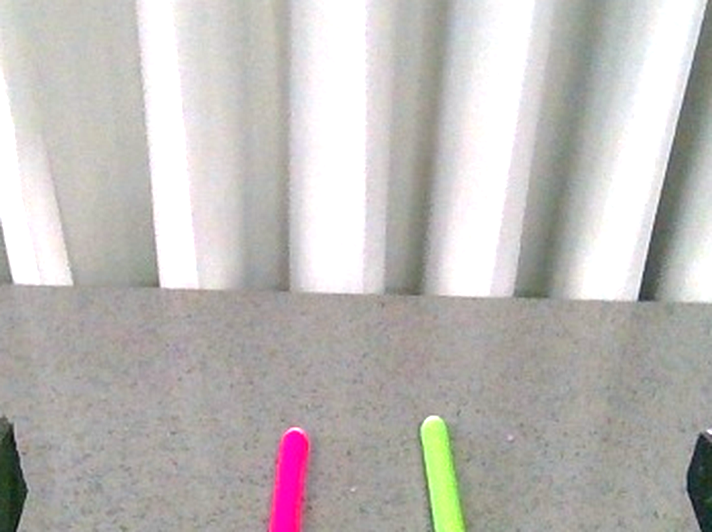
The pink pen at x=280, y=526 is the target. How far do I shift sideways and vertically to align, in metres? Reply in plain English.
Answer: Needs 0.007m to the left and 0.259m down to point at the pink pen at x=280, y=526.
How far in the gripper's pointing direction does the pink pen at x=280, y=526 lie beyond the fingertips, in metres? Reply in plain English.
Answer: About 0.221m.
